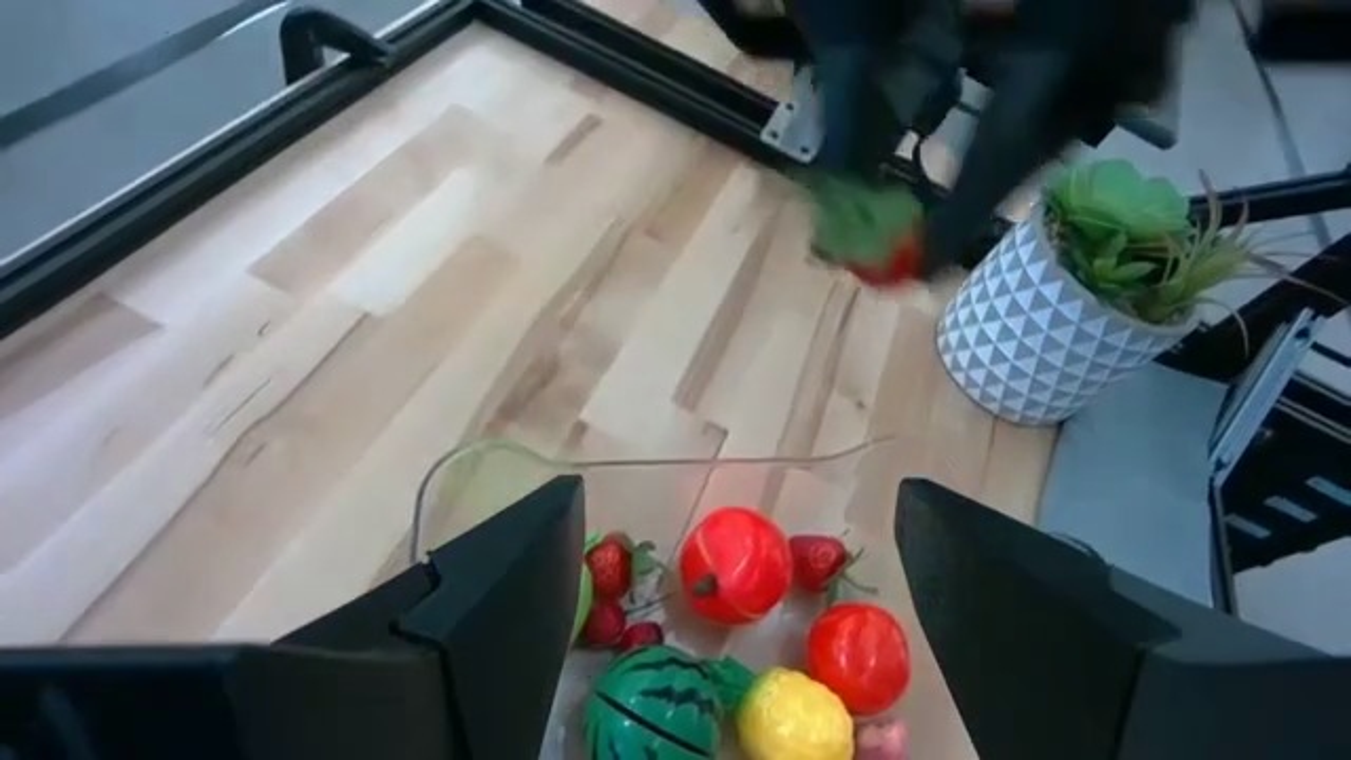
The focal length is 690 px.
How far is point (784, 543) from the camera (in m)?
0.350
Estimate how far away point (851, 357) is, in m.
0.509
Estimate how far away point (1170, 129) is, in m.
0.730
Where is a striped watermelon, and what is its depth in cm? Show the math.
Pixel: (655, 710)
Edge pixels: (587, 703), (716, 703)
Size in pixels = 716 - 587 = 129 px
Physical size ~ 5.5 cm
Distance = focal length * physical size / size in pixels = 690 * 5.5 / 129 = 29.4 cm
